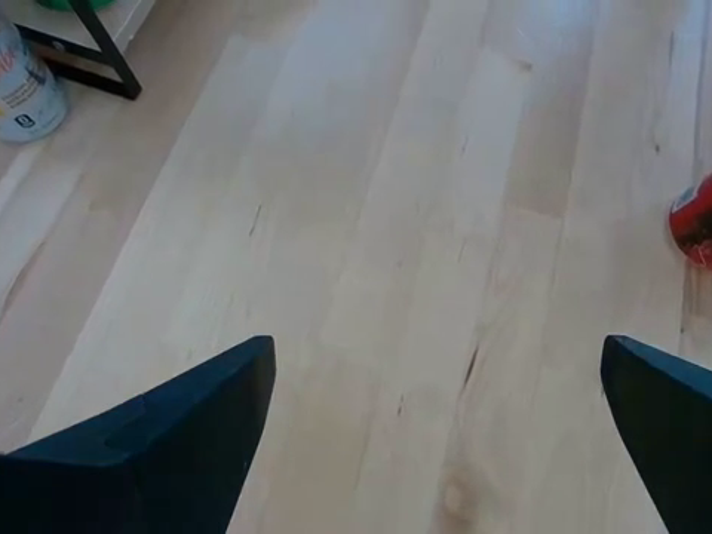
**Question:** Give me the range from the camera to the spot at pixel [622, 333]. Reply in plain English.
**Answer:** From the viewpoint of this photo, the spot at pixel [622, 333] is 12.3 in away.

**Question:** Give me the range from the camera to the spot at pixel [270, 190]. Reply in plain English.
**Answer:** From the viewpoint of this photo, the spot at pixel [270, 190] is 13.3 in away.

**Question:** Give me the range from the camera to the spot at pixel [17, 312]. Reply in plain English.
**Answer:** From the viewpoint of this photo, the spot at pixel [17, 312] is 12.0 in away.

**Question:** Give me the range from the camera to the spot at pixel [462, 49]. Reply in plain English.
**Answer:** From the viewpoint of this photo, the spot at pixel [462, 49] is 15.1 in away.

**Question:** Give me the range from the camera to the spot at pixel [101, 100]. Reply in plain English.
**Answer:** From the viewpoint of this photo, the spot at pixel [101, 100] is 14.0 in away.

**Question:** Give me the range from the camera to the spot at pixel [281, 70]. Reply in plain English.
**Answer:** From the viewpoint of this photo, the spot at pixel [281, 70] is 14.5 in away.

